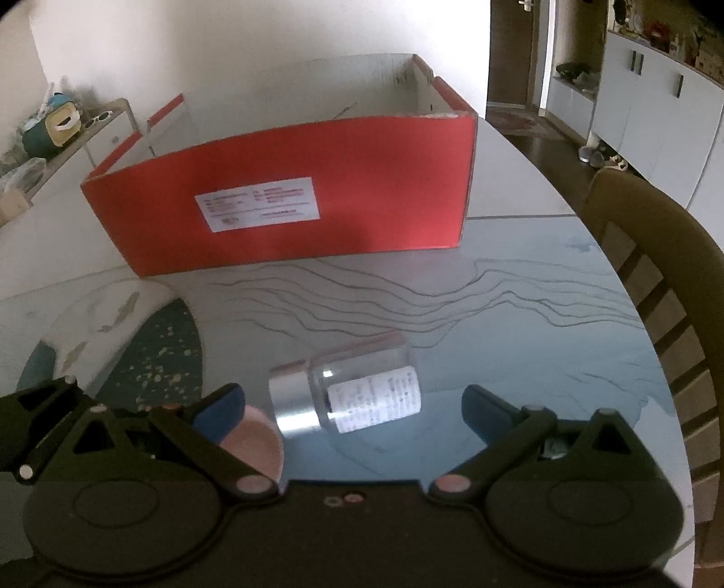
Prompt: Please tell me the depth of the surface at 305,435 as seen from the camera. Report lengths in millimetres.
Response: 164 millimetres

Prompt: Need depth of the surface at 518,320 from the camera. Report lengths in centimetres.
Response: 19.3 centimetres

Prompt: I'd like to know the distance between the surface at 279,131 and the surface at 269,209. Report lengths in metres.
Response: 0.057 metres

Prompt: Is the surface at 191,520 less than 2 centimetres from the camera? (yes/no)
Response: no

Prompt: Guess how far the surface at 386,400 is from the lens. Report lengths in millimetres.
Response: 140 millimetres

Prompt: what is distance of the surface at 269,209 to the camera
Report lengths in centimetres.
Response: 20.3 centimetres

